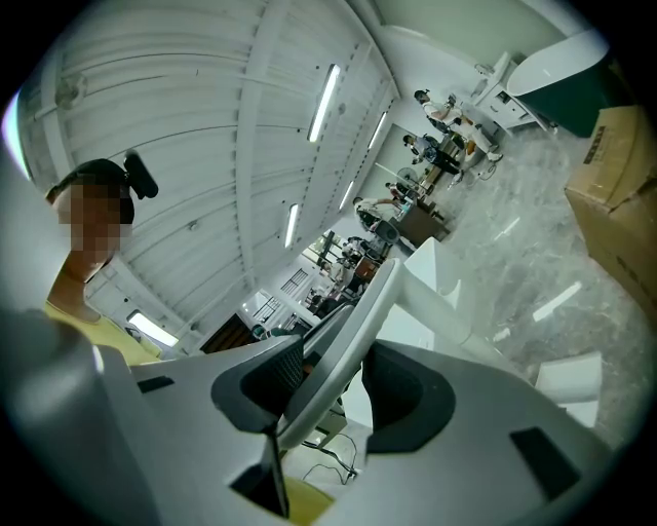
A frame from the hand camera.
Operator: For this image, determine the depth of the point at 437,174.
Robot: Roughly 459 centimetres.
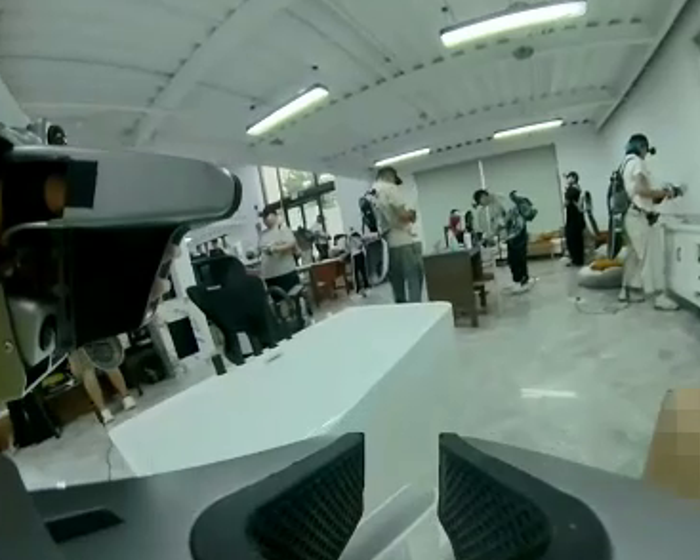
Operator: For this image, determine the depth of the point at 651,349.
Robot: Roughly 127 centimetres.
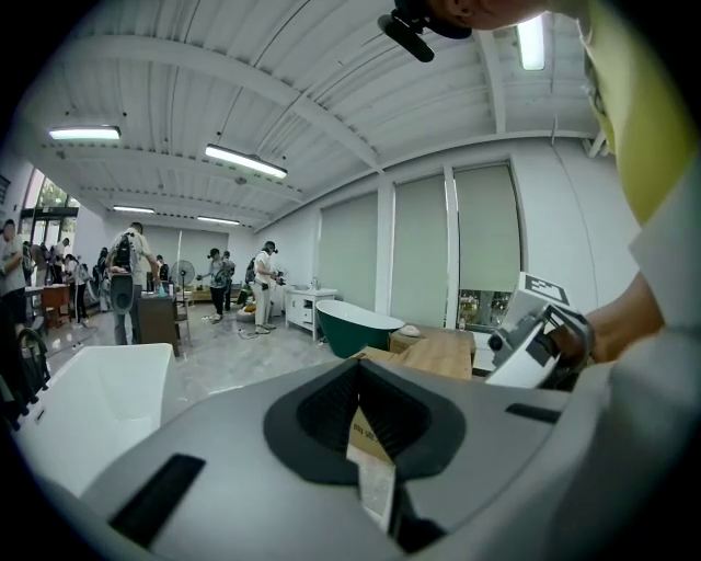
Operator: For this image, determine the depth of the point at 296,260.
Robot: Roughly 391 centimetres.
